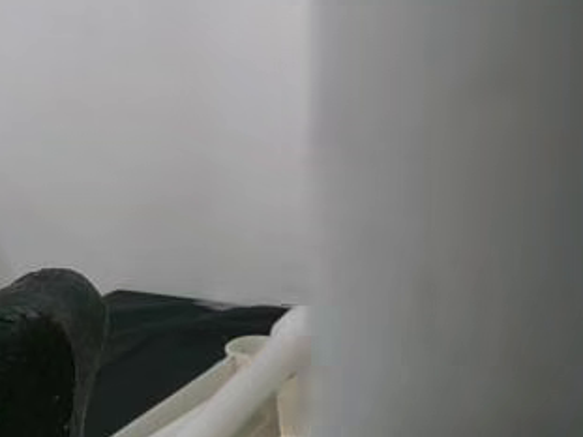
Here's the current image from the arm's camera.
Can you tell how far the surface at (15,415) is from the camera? 7cm
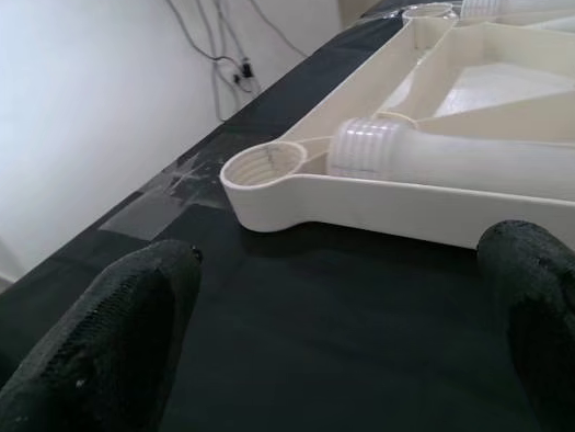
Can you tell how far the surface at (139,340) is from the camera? 7cm
